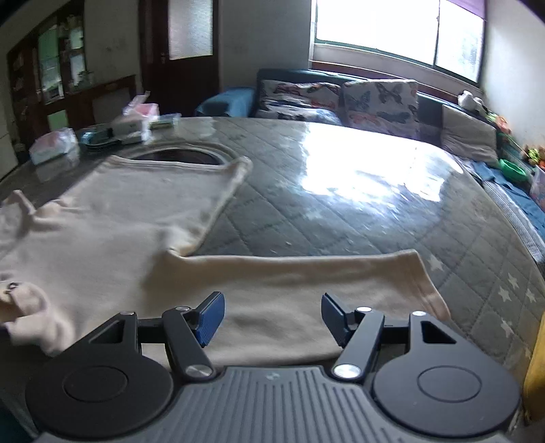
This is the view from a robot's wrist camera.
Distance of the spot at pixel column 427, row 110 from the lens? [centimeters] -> about 162 centimetres
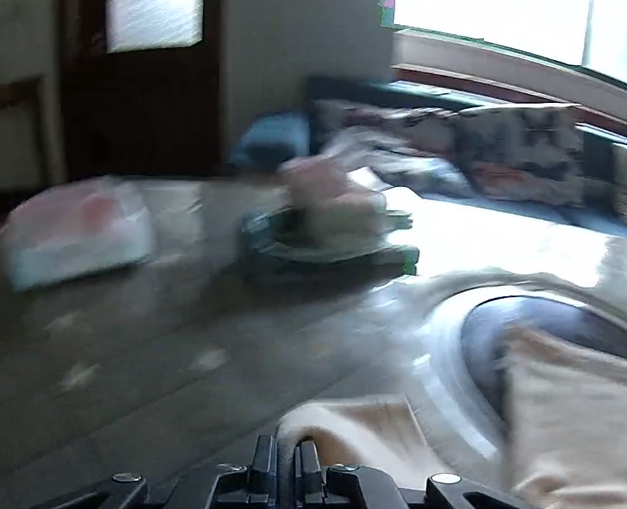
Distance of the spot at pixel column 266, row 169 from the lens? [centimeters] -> about 137 centimetres
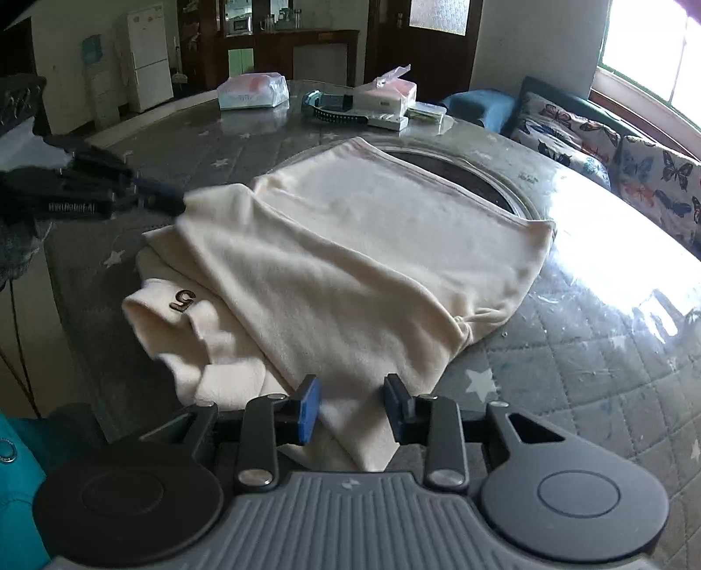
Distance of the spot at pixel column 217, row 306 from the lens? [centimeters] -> about 20 centimetres
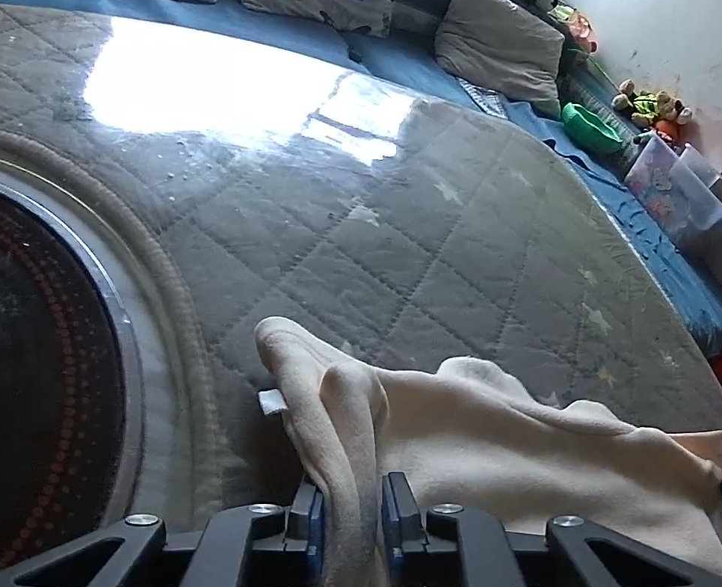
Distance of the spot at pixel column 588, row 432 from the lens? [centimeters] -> about 23 centimetres
